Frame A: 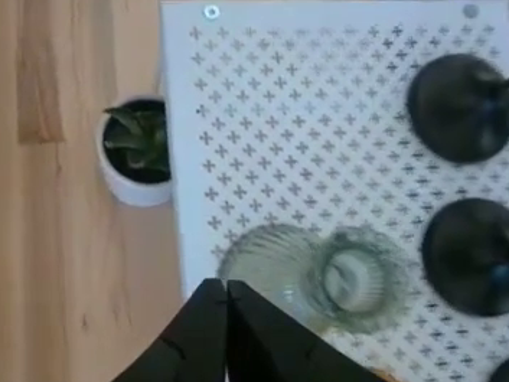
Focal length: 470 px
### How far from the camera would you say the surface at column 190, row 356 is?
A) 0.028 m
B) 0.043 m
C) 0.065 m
C

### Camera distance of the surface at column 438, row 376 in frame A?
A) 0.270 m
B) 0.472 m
A

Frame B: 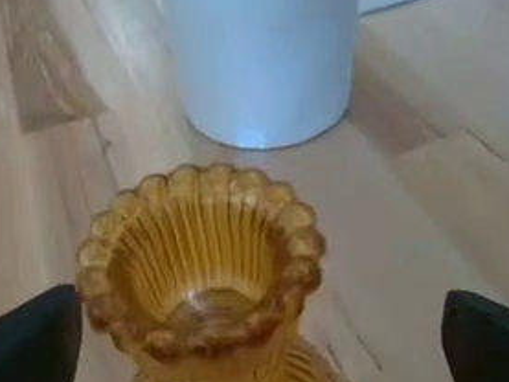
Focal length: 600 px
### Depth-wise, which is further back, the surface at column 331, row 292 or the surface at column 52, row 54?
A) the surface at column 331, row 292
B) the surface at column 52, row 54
B

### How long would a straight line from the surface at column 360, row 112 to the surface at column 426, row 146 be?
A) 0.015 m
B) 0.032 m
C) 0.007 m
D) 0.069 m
B

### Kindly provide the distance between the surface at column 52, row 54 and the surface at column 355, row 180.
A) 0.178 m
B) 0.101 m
A

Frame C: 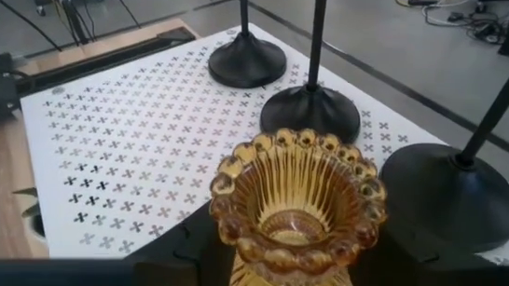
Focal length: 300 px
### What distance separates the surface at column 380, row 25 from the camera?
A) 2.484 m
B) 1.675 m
A

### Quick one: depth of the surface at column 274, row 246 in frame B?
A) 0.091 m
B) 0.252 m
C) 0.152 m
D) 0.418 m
A

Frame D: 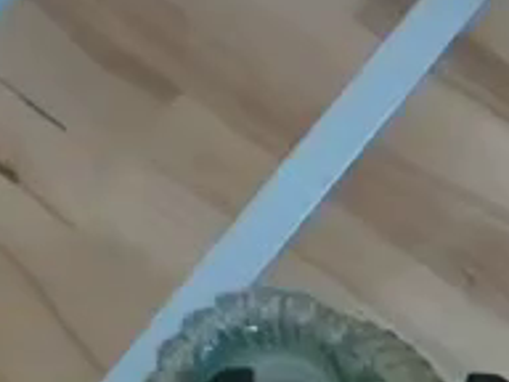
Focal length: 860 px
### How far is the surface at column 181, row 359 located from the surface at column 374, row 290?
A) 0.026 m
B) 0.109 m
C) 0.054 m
C

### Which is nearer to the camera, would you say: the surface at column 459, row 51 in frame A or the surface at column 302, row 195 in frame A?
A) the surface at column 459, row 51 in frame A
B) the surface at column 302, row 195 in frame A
B

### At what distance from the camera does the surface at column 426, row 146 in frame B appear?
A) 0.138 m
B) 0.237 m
B

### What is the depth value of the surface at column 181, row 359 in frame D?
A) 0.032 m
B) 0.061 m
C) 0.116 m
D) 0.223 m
D

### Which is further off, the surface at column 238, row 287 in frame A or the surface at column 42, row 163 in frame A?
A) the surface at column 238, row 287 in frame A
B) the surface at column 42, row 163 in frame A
B

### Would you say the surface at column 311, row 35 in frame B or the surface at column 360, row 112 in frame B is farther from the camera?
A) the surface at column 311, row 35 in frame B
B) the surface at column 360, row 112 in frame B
B

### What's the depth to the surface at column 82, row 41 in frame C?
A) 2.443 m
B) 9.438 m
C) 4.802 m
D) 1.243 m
D

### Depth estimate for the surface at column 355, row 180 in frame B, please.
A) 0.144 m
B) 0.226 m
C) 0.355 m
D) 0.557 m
B

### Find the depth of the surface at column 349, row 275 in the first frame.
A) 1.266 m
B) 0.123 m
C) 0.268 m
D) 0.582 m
C

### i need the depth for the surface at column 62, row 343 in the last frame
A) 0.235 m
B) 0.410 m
A

